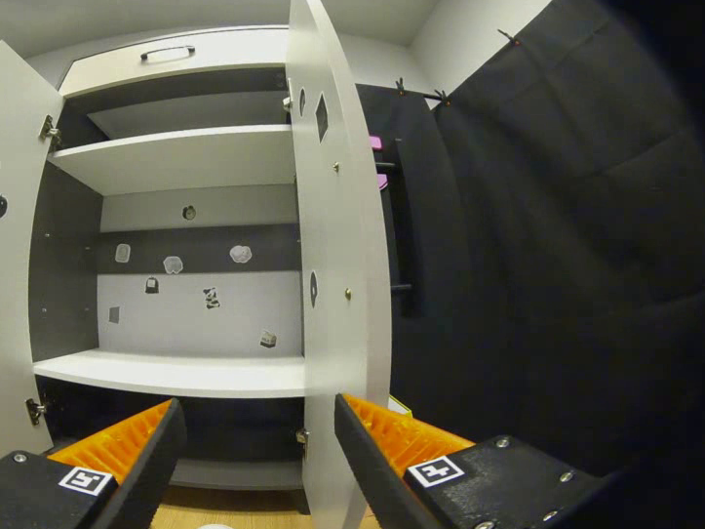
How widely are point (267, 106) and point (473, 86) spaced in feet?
2.745

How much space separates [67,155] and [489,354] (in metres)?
1.242

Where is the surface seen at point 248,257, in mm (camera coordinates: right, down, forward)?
(-231, -18, 667)

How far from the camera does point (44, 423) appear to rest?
0.873ft

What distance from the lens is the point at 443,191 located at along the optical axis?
102.2 cm

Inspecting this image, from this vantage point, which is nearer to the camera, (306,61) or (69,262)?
(306,61)

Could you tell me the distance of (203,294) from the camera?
63.0 cm

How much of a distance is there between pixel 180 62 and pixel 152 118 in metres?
0.200

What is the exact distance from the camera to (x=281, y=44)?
0.475 metres

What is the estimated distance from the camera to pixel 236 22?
1304 millimetres

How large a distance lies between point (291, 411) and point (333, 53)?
70.6cm

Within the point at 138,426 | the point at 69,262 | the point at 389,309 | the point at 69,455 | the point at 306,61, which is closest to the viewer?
the point at 69,455

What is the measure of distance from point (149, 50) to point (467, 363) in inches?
50.32

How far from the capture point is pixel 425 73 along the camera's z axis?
1.663 m

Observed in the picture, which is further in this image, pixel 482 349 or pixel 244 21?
pixel 244 21

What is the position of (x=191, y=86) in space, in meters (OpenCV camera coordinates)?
(-0.289, -0.411, 0.467)

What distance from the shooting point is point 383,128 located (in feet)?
3.366

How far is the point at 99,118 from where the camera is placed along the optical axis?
0.466m

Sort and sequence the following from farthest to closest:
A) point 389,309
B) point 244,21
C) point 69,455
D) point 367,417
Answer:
1. point 244,21
2. point 389,309
3. point 367,417
4. point 69,455

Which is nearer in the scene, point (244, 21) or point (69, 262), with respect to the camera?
point (69, 262)

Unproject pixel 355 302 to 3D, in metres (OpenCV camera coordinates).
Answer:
(0.002, 0.026, 0.192)

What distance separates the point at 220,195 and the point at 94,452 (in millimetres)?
693

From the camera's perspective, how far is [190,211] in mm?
640
